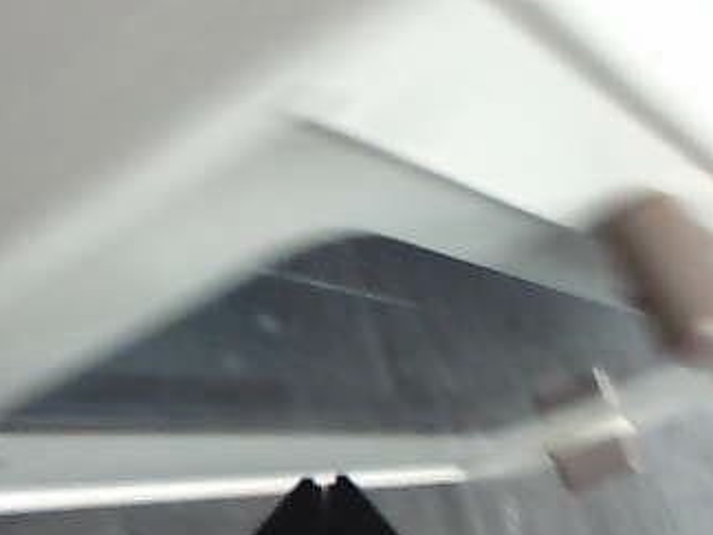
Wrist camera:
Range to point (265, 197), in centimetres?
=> It's about 13.2 cm away.
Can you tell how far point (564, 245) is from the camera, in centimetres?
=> Around 18.1 cm.
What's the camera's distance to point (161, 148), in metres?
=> Its depth is about 0.110 m.
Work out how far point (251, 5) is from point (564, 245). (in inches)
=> Somewhere around 3.8 in.
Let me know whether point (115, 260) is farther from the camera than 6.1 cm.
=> yes
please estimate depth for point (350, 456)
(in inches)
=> About 13.4 in from the camera.
